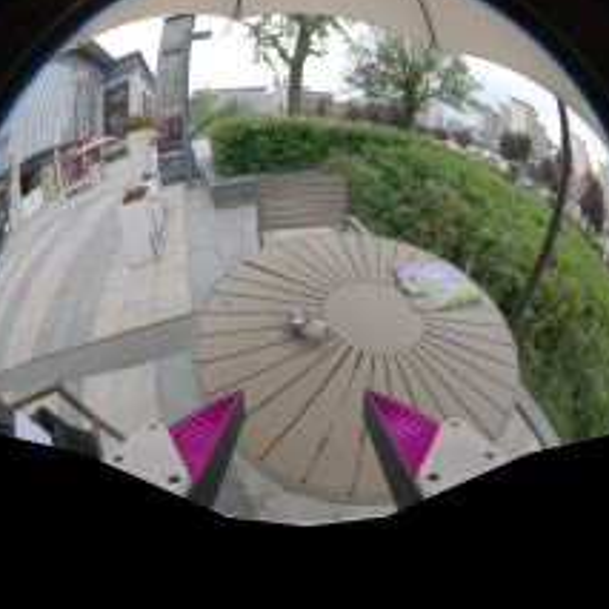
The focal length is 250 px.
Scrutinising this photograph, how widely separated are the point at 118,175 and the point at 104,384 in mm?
7530

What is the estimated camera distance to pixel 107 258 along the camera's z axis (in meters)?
2.25

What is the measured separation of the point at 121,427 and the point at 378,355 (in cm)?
148.6

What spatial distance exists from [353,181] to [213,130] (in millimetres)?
2280

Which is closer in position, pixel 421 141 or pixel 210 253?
pixel 210 253

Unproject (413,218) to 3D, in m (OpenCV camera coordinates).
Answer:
(1.068, -0.840, 2.197)

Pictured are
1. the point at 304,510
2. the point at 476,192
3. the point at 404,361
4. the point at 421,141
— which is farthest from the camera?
the point at 421,141

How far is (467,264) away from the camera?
1728mm

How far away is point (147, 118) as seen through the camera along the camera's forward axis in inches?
128.17

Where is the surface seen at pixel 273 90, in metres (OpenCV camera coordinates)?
(-0.717, -4.770, 3.964)

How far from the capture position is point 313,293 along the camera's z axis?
2.128ft

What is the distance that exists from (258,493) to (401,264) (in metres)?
1.25

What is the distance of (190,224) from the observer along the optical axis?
2.81 metres

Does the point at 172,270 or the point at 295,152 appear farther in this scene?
the point at 295,152

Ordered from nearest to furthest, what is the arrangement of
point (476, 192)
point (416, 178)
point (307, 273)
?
point (307, 273) < point (476, 192) < point (416, 178)

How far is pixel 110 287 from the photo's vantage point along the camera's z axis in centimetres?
186.9

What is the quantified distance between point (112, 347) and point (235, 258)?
1.36m

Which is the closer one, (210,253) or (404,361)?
(404,361)

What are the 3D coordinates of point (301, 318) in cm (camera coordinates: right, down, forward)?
(-0.7, 3.3, 57.5)

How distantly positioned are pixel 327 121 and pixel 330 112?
7.267ft

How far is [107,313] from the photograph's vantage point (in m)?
1.62

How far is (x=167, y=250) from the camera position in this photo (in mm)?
2341

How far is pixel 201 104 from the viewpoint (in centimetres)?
363.5
